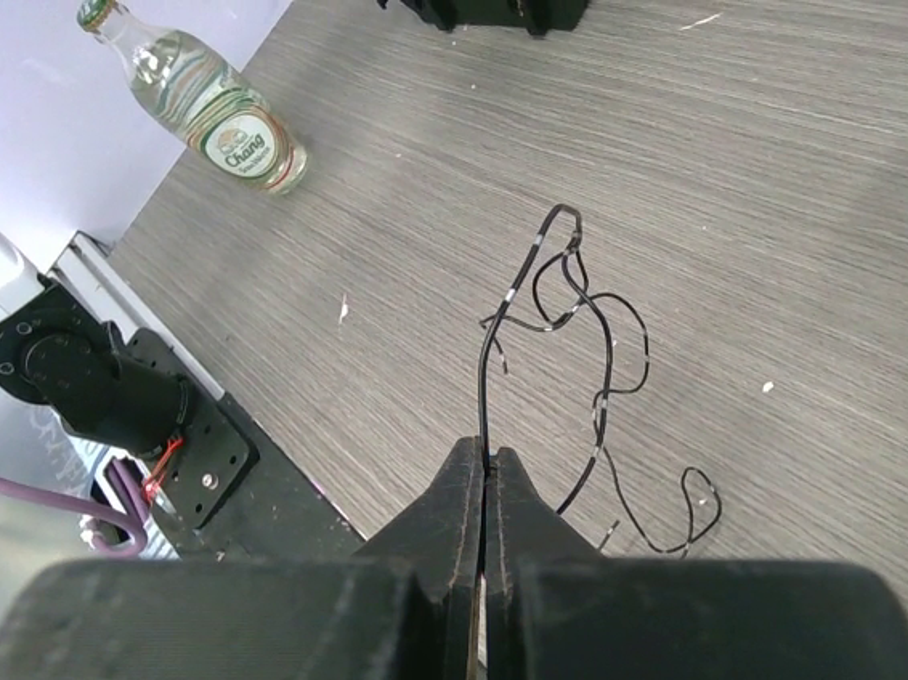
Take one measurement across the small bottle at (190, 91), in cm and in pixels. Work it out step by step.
True size ≈ 6.3 cm
Opposite edges: (161, 124), (222, 58)
Size in the image = √((222 − 161)² + (124 − 58)²) = 90 px
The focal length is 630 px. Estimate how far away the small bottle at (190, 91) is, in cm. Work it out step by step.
Depth = focal length × true size ÷ size in the image = 630 × 6.3 ÷ 90 = 44.1 cm
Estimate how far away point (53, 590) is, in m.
0.034
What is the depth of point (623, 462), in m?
0.311
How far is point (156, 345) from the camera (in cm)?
50.5
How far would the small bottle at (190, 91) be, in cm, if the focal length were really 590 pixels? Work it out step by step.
Depth = focal length × true size ÷ size in the image = 590 × 6.3 ÷ 90 = 41.3 cm
